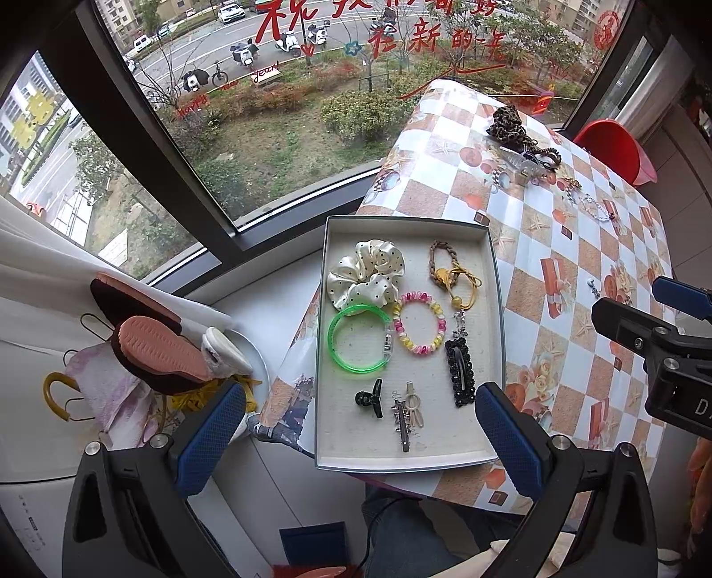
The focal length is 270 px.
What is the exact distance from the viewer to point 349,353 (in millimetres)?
312

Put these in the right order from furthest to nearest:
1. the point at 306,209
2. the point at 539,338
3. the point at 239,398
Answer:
the point at 306,209, the point at 539,338, the point at 239,398

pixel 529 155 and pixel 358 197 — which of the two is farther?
pixel 358 197

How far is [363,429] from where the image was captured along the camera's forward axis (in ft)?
0.951

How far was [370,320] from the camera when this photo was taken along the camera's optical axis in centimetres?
32.1

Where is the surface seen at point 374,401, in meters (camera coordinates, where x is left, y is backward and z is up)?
(-0.016, -0.281, -0.105)

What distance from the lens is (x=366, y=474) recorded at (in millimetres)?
275

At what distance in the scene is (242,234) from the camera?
2.556 ft

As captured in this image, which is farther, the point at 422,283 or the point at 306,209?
the point at 306,209

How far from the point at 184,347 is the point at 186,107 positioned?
0.467 m

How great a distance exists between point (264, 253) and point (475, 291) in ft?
2.253

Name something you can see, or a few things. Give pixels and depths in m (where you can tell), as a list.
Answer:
- white dotted scrunchie [365,271]: 0.319 m
- shallow grey tray [492,285]: 0.315 m
- small silver charm [593,287]: 0.335 m
- green bangle [358,340]
- black beaded clip [461,371]: 0.298 m
- leopard scrunchie [505,122]: 0.376 m

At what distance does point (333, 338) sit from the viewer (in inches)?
12.47

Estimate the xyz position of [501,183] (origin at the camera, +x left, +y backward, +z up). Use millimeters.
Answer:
(-240, -387, 204)

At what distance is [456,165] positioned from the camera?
39.0 cm

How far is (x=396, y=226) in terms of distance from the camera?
1.101 ft

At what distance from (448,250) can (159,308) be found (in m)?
0.530

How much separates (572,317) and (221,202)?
843 millimetres
